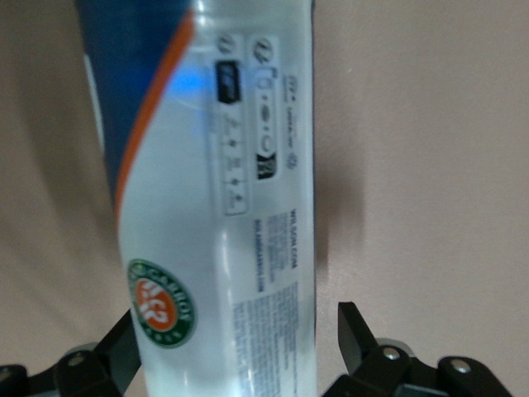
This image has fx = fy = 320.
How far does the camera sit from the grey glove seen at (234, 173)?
I can't see the grey glove here.
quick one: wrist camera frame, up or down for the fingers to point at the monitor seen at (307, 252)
There isn't a monitor in this view.
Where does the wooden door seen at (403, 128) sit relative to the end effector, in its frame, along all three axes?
This photo doesn't show any wooden door.
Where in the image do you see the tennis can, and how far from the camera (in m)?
(216, 208), 0.090 metres
